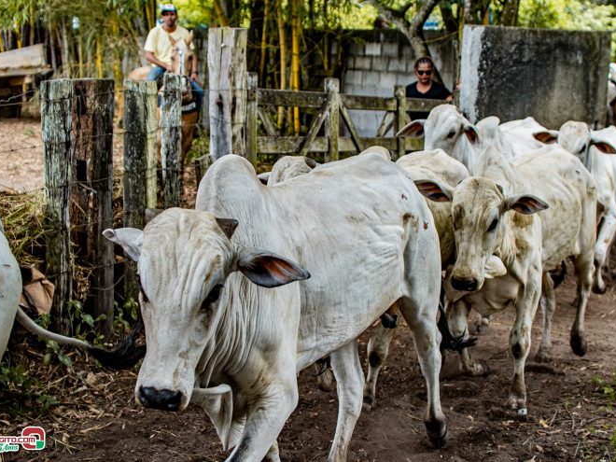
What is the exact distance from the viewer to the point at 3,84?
45.9ft

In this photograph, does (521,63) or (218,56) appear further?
(521,63)

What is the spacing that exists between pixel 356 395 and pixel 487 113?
6392 millimetres

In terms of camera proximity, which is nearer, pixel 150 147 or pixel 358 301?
pixel 358 301

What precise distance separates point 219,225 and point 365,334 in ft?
13.5

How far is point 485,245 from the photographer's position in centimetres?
527

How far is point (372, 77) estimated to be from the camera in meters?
14.2

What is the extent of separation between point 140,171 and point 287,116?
6949 mm

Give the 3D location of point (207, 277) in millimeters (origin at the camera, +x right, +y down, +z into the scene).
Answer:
(-366, 170, 3032)

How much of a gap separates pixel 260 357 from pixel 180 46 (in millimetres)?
7308

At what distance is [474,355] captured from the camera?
6790 millimetres

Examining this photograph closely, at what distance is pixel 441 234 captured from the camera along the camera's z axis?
588 centimetres

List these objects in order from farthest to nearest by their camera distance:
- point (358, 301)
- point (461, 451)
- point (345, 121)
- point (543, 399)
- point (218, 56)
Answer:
1. point (345, 121)
2. point (218, 56)
3. point (543, 399)
4. point (461, 451)
5. point (358, 301)

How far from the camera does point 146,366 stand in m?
2.97

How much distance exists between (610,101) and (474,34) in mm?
3194

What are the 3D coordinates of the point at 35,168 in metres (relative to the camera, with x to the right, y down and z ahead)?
(-3.10, -0.71, 9.45)

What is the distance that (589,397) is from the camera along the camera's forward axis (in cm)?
589

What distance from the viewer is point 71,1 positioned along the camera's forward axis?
43.2ft

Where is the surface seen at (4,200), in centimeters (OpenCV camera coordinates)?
(-209, -21, 572)

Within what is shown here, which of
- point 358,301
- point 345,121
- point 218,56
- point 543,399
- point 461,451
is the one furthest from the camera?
point 345,121

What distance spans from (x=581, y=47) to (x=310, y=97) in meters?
4.00

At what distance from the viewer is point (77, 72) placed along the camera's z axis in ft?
48.0

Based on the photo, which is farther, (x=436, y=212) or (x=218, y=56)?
(x=218, y=56)
